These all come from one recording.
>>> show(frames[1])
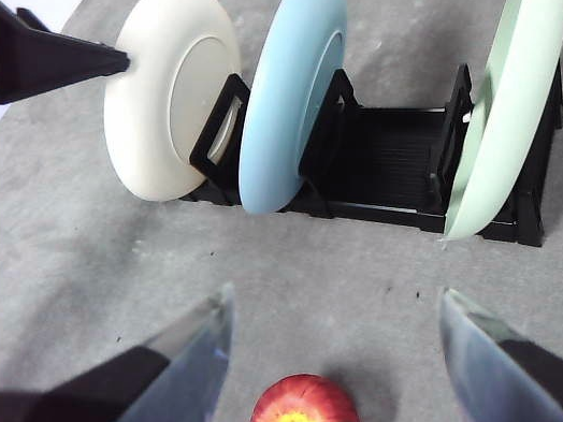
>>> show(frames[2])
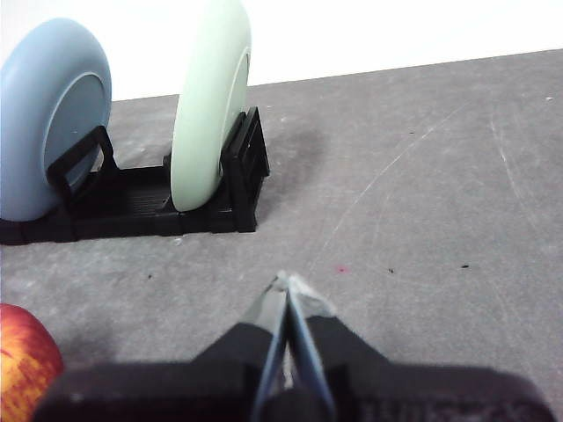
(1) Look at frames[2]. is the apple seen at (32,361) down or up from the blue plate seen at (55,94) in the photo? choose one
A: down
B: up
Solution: A
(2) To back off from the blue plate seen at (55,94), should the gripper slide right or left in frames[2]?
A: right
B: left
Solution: A
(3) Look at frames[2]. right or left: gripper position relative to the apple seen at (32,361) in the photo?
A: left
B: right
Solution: B
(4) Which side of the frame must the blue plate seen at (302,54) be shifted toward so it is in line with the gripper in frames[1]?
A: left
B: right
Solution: B
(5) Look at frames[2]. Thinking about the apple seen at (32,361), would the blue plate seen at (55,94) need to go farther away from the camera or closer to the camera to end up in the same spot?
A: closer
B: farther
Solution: A
